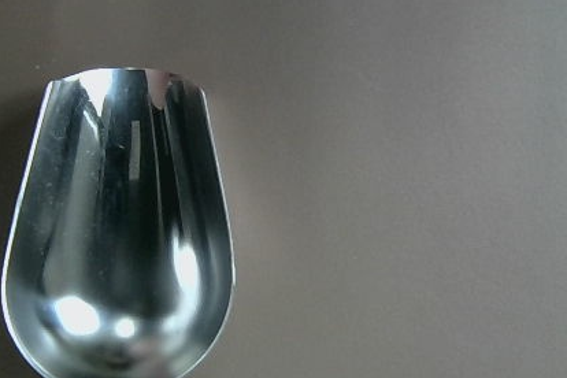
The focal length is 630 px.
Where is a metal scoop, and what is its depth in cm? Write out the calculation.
Position in the image: (119, 243)
Edge pixels: (1, 278), (222, 327)
Apparent span = sqrt((222 - 1)**2 + (327 - 278)**2) = 226 px
True span ~ 9.8 cm
Depth = focal length * true span / apparent span = 630 * 9.8 / 226 = 27.3 cm
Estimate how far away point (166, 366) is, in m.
0.282
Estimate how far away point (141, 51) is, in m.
0.311
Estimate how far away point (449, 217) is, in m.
0.326
